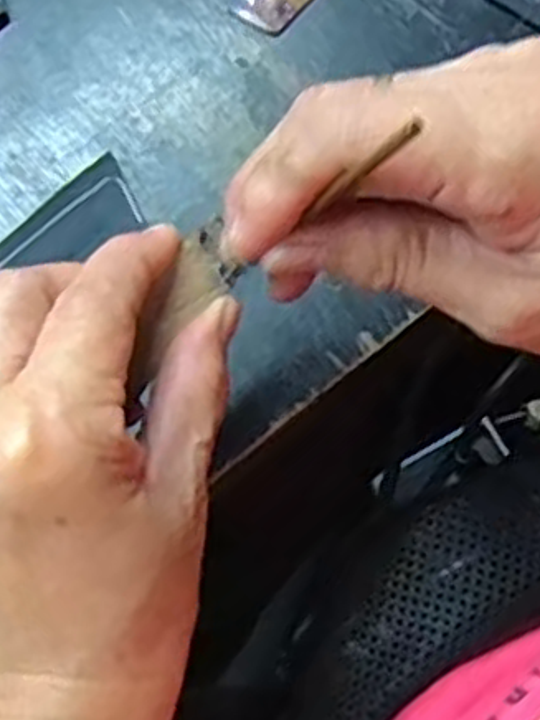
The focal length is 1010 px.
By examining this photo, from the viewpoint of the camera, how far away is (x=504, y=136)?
8.20 inches

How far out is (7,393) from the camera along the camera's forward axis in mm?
222

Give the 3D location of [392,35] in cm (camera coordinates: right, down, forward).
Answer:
(4.4, -11.7, 36.6)

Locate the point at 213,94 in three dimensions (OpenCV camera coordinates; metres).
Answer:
(-0.020, -0.095, 0.362)

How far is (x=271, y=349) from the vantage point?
0.343 metres

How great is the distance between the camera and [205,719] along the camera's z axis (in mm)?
339

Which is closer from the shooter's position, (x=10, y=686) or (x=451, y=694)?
(x=10, y=686)

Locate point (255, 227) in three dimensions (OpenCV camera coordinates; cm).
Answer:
(-0.4, -3.1, 23.6)

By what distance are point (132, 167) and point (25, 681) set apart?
0.191m

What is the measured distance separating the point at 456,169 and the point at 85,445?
0.097 meters

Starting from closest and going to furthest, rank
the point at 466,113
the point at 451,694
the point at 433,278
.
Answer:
the point at 466,113 → the point at 433,278 → the point at 451,694

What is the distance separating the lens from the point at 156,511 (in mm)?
231

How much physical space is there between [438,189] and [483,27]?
7.07 inches

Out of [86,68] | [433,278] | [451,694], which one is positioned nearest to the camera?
[433,278]

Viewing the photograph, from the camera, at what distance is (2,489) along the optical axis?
8.33 inches

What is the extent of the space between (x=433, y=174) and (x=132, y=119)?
0.574 feet

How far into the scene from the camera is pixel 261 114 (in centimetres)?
35.9

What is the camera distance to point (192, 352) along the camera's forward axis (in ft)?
0.852

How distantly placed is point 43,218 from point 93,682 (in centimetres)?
17.5

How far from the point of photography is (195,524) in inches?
9.65

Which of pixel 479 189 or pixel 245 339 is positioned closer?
pixel 479 189

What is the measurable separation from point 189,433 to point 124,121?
0.497 ft

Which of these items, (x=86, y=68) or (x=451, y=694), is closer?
(x=451, y=694)
